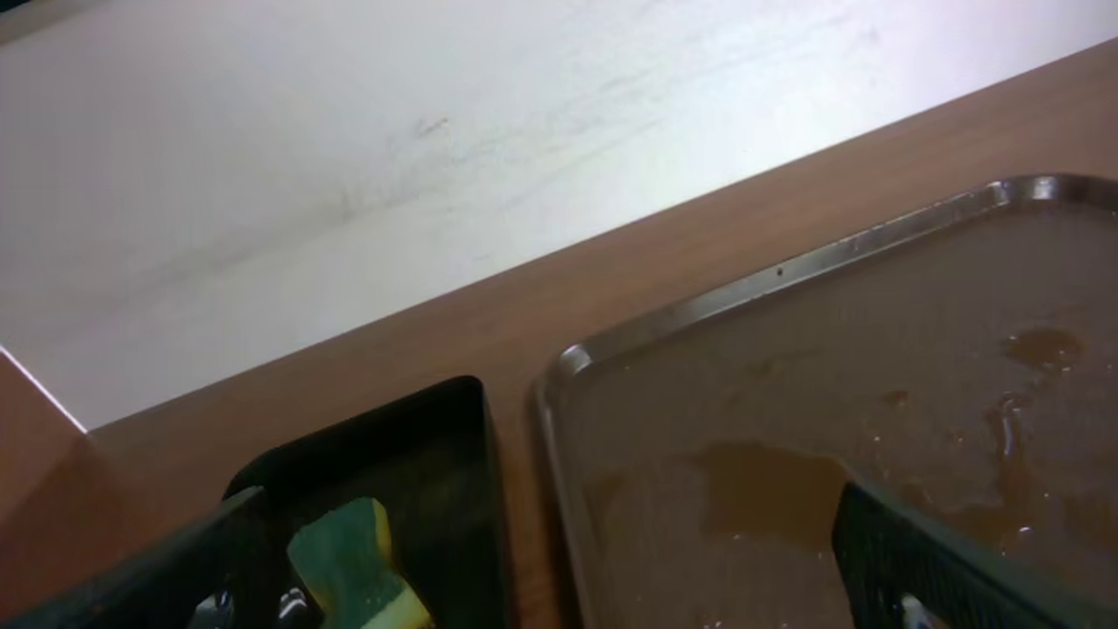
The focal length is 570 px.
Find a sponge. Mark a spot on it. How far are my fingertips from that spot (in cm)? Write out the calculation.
Where the fingertips would meet: pixel (555, 516), depth ≈ 9.5 cm
Sponge: pixel (339, 549), depth ≈ 30.8 cm
Ahead = object depth - fingertip depth = 30.8 - 9.5 = 21.3 cm
Right of the fingertips ≈ -12.0 cm
Down from the fingertips ≈ 9.4 cm
Straight-line distance = sqrt(ahead^2 + right^2 + down^2) = sqrt(21.3^2 + (-12.0)^2 + 9.4^2) = 26.2 cm
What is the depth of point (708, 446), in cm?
32.0
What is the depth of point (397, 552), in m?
0.33
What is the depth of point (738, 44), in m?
0.56
